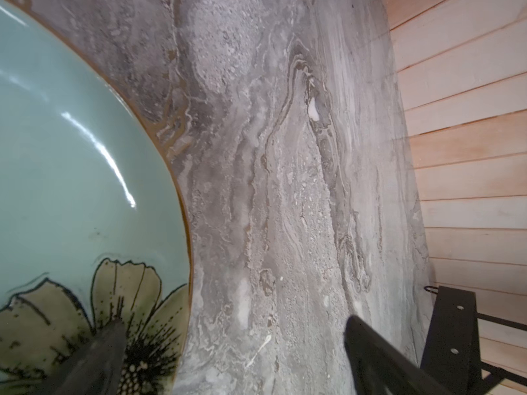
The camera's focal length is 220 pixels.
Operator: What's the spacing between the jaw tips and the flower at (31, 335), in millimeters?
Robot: 76 millimeters.
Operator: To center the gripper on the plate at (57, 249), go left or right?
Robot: Left.
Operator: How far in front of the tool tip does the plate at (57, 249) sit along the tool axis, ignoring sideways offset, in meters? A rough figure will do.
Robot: 0.01 meters.
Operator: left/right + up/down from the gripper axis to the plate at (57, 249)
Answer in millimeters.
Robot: 69 millimeters left, 33 millimeters up.
